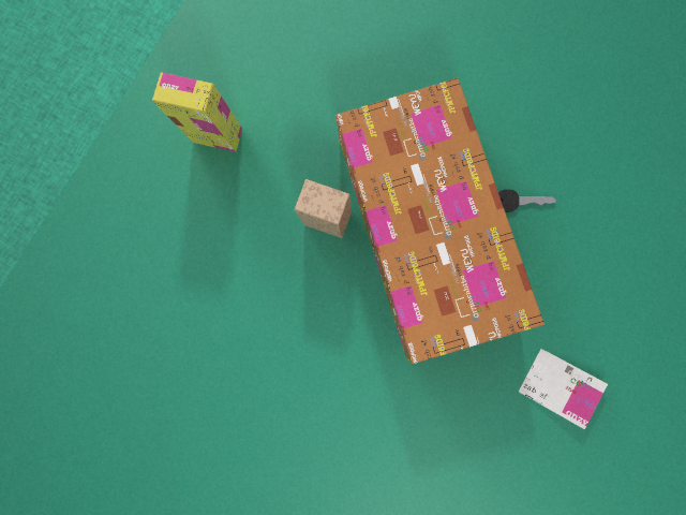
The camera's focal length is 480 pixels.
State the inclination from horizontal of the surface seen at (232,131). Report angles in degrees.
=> 90 degrees
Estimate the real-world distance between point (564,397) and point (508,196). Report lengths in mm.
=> 187 mm
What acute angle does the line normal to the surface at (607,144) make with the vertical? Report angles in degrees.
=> 0 degrees
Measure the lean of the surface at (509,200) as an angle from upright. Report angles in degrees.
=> 90 degrees
